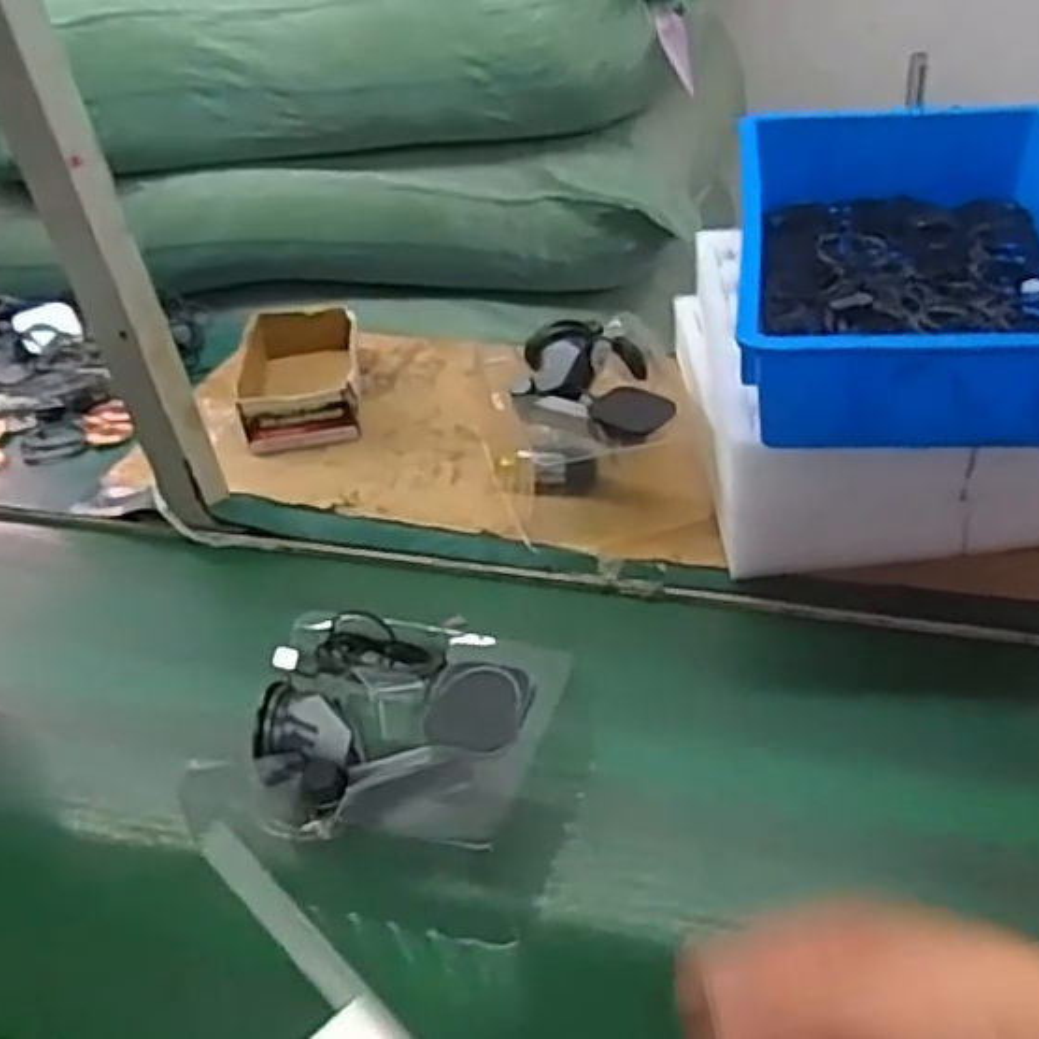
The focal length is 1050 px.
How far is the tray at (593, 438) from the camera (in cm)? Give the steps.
Opposite edges: (617, 316), (618, 559)
Actual size ~ 20.4 cm
Apparent size = sqrt((618 - 617)**2 + (559 - 316)**2) = 243 px
Depth = focal length * actual size / apparent size = 1050 * 20.4 / 243 = 88.1 cm
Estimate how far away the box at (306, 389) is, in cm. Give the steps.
Opposite edges: (295, 309), (295, 450)
Actual size ~ 13.6 cm
Apparent size = 450 - 309 = 141 px
Depth = focal length * actual size / apparent size = 1050 * 13.6 / 141 = 101.3 cm
